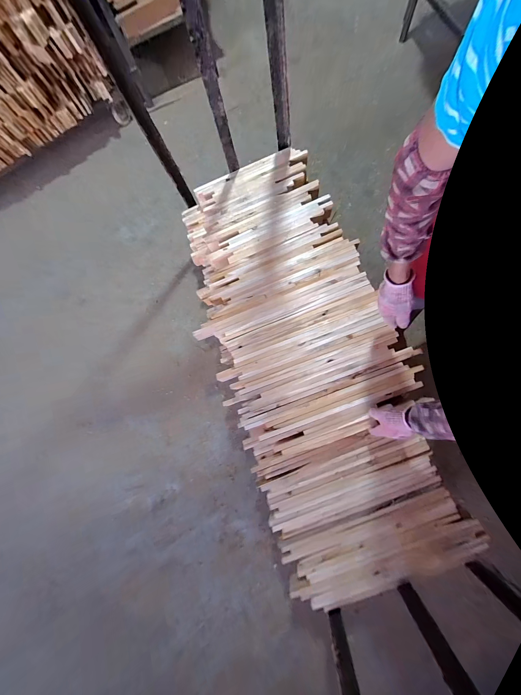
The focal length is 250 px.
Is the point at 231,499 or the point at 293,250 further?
the point at 231,499

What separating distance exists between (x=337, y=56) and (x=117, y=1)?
40.92 inches

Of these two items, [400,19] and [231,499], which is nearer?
[231,499]

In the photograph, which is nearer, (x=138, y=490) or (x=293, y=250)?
(x=293, y=250)

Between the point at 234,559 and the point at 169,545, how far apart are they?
0.264 m

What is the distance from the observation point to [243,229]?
899 mm

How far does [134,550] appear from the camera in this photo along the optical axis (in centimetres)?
102.8

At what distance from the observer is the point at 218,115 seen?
771 millimetres

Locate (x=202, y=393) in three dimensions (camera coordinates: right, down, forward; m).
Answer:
(-0.257, 0.202, 1.123)

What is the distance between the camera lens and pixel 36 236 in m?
1.322

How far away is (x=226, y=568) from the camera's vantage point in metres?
0.988

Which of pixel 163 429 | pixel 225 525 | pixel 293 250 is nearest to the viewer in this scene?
pixel 293 250

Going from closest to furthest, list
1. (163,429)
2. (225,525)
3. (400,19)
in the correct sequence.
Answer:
(225,525) → (163,429) → (400,19)

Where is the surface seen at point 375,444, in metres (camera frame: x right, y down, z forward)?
(0.347, 0.293, 0.769)

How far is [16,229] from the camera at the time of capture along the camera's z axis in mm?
1342

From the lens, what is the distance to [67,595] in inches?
42.62

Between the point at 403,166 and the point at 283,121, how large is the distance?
72.8 cm

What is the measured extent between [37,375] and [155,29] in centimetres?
173.5

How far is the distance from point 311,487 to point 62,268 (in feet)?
4.969

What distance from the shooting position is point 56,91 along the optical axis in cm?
116.9

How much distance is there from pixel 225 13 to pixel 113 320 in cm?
184.2

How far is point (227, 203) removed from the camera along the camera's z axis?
92.4cm

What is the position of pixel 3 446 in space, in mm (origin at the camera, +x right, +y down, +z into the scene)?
(-1190, 458, 1178)
